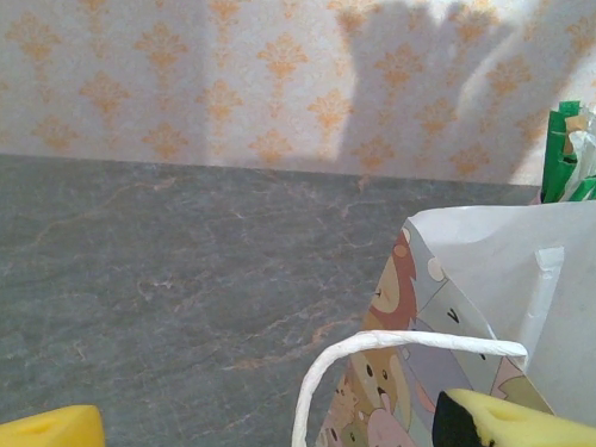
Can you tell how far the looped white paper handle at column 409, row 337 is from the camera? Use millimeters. 158
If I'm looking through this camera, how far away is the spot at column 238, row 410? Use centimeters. 39
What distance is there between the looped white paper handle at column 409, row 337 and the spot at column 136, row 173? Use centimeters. 53
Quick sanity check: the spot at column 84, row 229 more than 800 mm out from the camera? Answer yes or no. No
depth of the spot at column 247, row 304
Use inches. 19
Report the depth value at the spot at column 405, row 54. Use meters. 0.58
